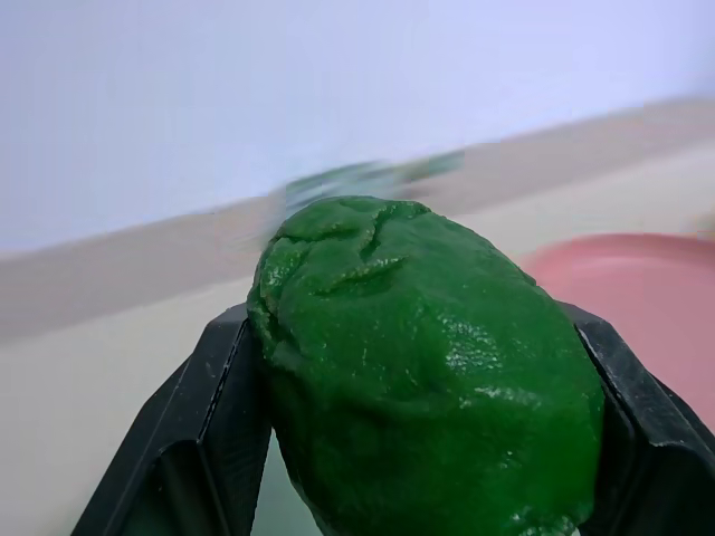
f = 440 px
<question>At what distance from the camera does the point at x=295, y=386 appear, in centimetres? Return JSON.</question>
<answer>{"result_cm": 6.4}</answer>
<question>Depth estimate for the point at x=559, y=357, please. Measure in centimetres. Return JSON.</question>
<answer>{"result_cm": 6.2}</answer>
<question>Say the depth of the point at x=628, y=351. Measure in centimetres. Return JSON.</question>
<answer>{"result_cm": 7.0}</answer>
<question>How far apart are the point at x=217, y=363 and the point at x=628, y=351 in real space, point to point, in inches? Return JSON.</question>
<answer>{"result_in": 2.6}</answer>
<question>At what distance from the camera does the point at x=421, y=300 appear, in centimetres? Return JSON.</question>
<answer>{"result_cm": 6.0}</answer>
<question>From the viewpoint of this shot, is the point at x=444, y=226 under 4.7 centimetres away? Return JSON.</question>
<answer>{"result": false}</answer>
